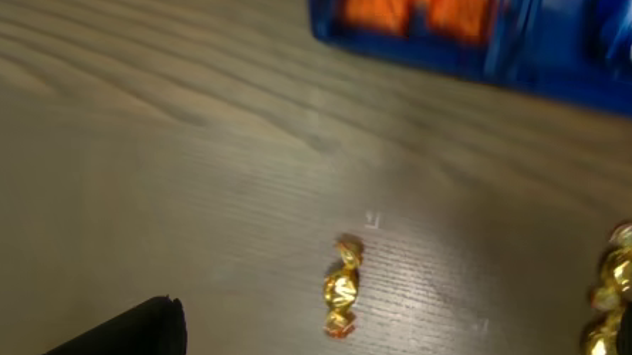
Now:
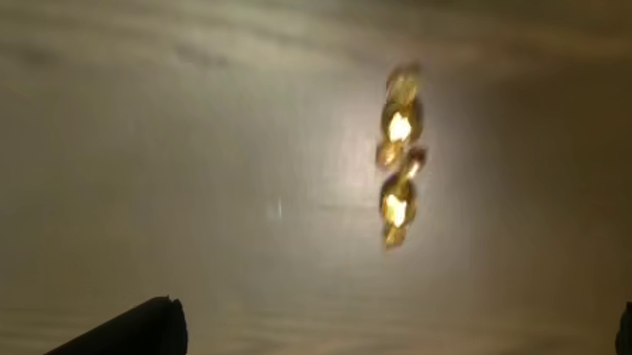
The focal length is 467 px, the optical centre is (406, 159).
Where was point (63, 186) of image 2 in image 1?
[296, 261]
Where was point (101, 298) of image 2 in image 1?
out of view
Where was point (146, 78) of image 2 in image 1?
[408, 183]
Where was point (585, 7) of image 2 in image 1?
out of view
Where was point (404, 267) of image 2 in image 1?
out of view
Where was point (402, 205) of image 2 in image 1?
[604, 347]
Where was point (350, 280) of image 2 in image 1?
out of view
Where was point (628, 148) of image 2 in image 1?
out of view
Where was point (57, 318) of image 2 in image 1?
out of view
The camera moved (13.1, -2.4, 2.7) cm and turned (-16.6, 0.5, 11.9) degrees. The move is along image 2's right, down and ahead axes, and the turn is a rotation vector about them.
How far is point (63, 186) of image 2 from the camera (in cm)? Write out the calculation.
Match in image 1: (296, 261)
Lens distortion: small
Corrected for the turn = (296, 261) rotated by (16.6, -0.5, -11.9) degrees = (304, 145)
Parallax in x = 304 - 63 = 241 px
Pixels from centre = 304 - 406 = -102 px
Depth = (focal length * move right - pixels from centre * move ahead) / parallax = (467 * 13.1 - (-102) * 2.7) / 241 = (6117.7 - (-275.4)) / 241 = 6393.1 / 241 = 26.5 cm
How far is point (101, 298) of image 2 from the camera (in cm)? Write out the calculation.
Match in image 1: out of view, so can't triangulate
Estimated depth ~ 28.3 cm
